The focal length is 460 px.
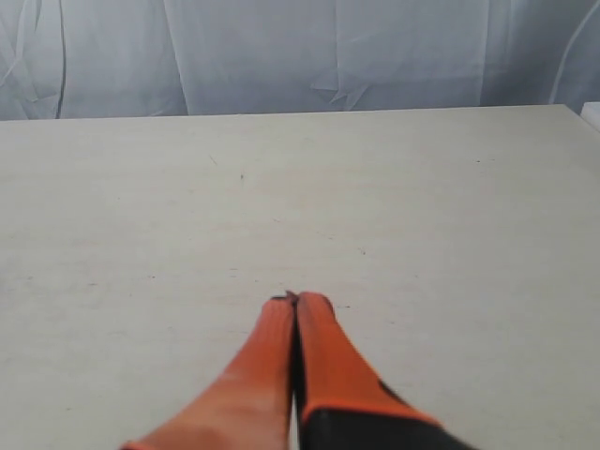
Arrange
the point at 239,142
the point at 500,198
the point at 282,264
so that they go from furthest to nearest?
1. the point at 239,142
2. the point at 500,198
3. the point at 282,264

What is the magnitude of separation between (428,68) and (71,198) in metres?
0.517

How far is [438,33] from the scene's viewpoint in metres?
0.666

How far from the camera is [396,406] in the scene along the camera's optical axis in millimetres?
70

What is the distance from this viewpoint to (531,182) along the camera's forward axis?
49.1 centimetres

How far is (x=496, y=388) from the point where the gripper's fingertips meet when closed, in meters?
0.231

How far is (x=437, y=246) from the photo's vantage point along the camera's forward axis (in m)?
0.412

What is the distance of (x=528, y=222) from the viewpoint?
0.435 metres

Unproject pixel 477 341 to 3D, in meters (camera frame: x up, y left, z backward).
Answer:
(-0.095, -0.125, -0.326)

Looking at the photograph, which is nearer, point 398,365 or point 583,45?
point 398,365

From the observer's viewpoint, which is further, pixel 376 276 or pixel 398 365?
pixel 376 276

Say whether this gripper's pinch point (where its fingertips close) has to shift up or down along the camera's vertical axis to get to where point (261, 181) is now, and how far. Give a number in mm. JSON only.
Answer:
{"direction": "up", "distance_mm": 59}

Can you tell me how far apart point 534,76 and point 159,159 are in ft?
1.827

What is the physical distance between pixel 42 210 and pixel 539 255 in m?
0.479

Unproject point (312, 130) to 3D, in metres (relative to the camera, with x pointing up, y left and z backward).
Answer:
(0.101, -0.019, -0.619)

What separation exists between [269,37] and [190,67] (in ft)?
0.428

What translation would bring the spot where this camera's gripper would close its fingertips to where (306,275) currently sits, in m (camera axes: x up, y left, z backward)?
(-0.026, -0.007, -0.267)

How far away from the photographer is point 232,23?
26.26 inches

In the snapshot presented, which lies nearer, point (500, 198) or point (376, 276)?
point (376, 276)

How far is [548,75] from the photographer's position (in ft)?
2.289

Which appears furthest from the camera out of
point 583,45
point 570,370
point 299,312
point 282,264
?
point 583,45

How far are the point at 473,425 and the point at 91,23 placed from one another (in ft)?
2.279

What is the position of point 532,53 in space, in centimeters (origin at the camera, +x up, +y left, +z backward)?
(22.2, -34.0, -68.1)

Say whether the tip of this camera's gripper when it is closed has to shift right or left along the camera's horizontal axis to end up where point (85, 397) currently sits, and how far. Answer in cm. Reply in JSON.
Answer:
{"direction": "left", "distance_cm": 13.6}

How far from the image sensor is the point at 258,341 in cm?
9.0

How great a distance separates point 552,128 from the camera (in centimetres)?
59.2

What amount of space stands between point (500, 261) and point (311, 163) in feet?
0.778
